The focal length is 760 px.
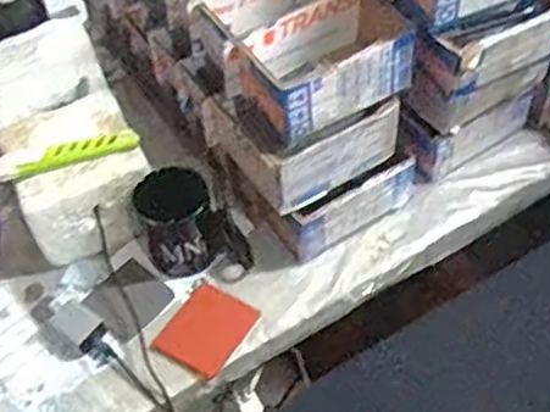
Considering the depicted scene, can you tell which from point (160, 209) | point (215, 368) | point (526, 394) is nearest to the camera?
point (526, 394)

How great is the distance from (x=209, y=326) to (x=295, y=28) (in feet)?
1.065

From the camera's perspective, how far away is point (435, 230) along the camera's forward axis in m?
0.869

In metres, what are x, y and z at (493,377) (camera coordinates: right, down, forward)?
(0.178, 0.139, 0.617)

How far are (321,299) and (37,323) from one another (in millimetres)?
310

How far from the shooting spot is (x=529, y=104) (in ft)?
2.995

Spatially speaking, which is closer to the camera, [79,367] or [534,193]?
[79,367]

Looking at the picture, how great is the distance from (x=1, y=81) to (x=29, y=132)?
0.071 metres

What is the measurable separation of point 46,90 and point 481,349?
0.574 m

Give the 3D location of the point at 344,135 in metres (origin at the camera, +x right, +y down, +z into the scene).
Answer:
(0.071, -0.071, 0.771)

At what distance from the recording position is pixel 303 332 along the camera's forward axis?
81.5cm

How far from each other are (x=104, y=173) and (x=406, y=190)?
0.343 metres

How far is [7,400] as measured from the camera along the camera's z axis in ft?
2.526

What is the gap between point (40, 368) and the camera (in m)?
0.788

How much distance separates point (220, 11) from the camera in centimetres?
80.1

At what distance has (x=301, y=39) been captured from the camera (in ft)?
2.579

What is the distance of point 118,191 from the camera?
0.828m

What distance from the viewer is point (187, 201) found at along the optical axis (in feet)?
2.804

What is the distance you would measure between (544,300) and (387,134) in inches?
9.89

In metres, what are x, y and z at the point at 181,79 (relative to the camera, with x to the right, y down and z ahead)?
(-0.109, -0.146, 0.877)

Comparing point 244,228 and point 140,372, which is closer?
point 140,372

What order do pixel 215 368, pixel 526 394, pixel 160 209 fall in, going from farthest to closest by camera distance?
pixel 160 209
pixel 215 368
pixel 526 394

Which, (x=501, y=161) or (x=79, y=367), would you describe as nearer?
(x=79, y=367)
